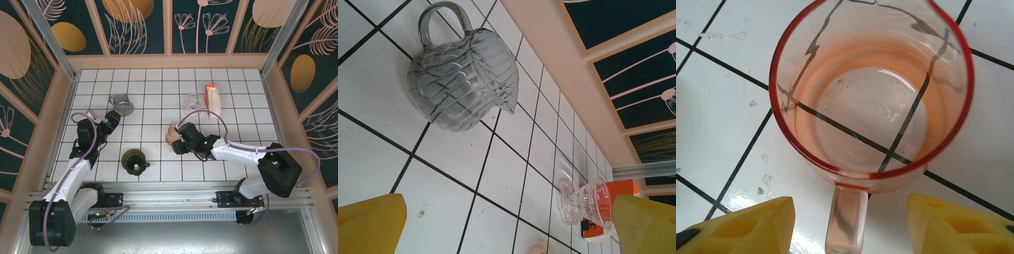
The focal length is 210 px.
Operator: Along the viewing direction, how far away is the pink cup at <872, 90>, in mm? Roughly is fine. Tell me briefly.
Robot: It's roughly 164 mm from the lens.
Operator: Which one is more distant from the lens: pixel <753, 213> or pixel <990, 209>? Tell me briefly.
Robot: Farther: pixel <990, 209>
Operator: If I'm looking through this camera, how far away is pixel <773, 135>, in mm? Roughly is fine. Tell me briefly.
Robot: Roughly 167 mm from the viewpoint.
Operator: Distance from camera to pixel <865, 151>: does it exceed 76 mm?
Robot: yep
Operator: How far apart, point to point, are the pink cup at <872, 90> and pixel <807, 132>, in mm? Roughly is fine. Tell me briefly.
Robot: That's roughly 60 mm.
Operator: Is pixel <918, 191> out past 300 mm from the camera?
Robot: nope
